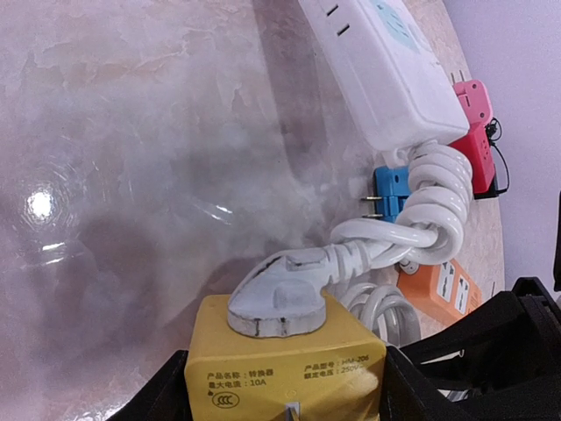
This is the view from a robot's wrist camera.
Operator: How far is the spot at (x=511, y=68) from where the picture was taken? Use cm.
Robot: Approximately 47.0 centimeters.
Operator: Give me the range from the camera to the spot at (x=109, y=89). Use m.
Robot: Approximately 0.119 meters.
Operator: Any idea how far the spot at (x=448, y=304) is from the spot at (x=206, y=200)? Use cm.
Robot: Approximately 22.6 centimeters.
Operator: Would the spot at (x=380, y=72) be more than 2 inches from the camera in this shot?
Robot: Yes.
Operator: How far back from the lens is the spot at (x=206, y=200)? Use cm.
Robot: Approximately 14.6 centimeters.
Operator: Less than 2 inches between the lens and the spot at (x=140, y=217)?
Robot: No.
